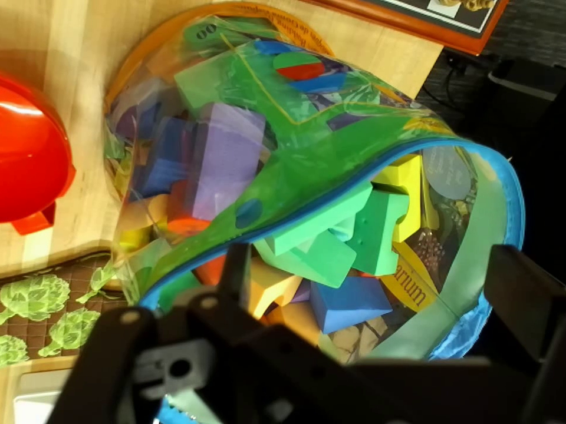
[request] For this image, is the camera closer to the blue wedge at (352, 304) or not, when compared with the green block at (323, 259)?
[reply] no
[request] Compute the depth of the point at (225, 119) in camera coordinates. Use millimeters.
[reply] Looks like 275 mm.
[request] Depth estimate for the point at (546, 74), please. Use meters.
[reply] 1.732 m from the camera.
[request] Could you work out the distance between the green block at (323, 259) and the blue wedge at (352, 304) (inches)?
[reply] 3.6 in or so.
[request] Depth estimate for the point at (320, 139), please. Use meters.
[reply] Estimated at 0.239 m.
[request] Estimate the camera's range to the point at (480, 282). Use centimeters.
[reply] The depth is 39.3 cm.
